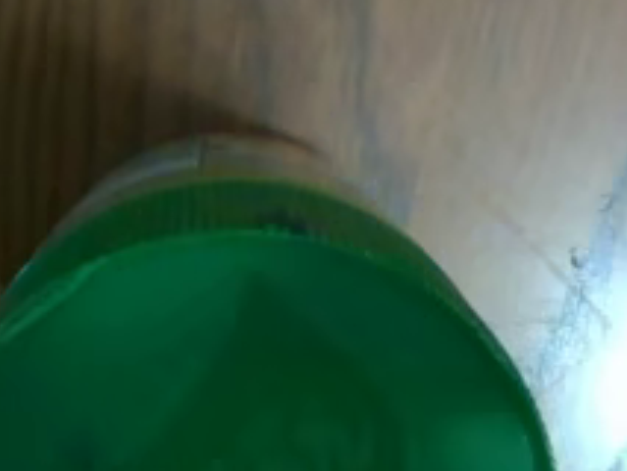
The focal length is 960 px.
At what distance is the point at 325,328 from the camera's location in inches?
3.60

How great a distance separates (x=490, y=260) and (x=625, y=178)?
28 millimetres

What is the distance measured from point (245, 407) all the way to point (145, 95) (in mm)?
88

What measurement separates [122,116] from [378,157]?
4.6 centimetres

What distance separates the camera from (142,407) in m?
0.09

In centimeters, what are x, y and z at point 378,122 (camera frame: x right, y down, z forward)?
(1.1, -2.0, 17.2)

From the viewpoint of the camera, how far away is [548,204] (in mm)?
178

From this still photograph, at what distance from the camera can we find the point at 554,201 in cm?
17.8

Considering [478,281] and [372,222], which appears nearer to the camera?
[372,222]

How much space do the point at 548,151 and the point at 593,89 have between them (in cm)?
1.3

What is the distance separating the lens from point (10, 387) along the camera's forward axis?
0.297 ft

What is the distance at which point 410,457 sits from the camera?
0.09 metres

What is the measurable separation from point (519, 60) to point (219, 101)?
0.05 m

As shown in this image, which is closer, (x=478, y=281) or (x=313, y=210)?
(x=313, y=210)

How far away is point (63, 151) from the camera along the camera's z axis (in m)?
0.17

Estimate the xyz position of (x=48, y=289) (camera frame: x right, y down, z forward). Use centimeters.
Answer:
(-2.6, 0.5, 9.1)

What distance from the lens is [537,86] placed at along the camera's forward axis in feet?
0.57

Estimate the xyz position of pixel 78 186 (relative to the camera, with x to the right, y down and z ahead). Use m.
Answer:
(-0.042, -0.009, 0.169)

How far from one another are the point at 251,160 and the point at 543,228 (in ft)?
0.23

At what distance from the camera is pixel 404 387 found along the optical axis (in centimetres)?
9.3

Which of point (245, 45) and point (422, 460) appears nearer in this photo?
point (422, 460)
